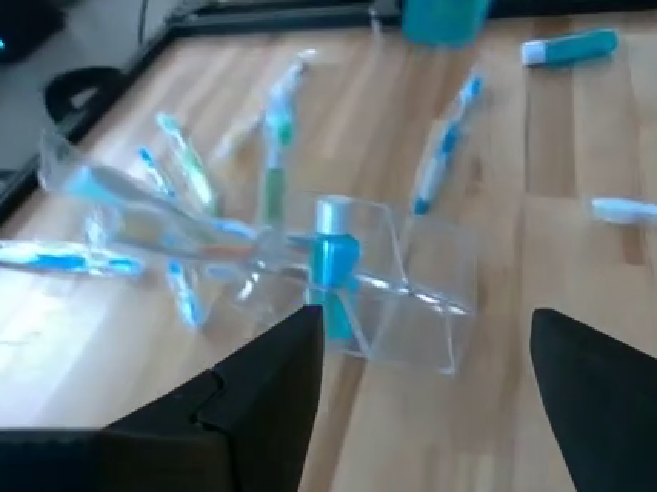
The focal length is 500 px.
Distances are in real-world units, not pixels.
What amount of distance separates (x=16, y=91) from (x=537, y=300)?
11.182ft

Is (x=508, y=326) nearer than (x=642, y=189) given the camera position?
Yes

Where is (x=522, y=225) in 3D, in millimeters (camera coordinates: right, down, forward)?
(152, -16, 377)

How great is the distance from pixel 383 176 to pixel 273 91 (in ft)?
0.72

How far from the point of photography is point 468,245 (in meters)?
0.38

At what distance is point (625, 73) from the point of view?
1.546 feet

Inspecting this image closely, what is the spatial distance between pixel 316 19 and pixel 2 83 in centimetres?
316.2

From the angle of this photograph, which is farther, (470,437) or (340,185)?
(340,185)

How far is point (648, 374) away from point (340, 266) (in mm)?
254

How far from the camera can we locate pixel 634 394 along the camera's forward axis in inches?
2.50

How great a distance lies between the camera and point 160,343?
0.39 m

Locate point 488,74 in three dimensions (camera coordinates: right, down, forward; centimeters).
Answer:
(17.3, -18.5, 52.4)

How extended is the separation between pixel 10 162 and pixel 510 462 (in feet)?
9.11

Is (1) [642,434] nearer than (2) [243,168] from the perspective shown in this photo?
Yes

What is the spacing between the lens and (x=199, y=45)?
737 mm

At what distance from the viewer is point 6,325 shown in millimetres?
442

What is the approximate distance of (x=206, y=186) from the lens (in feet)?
1.63

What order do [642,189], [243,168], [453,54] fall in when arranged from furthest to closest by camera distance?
[453,54] → [243,168] → [642,189]

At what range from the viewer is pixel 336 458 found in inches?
11.62

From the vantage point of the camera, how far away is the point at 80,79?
65.7 centimetres

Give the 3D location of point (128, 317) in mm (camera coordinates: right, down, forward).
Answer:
(-158, 57, 414)

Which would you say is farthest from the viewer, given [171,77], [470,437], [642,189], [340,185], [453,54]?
[171,77]

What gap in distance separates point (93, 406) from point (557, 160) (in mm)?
411
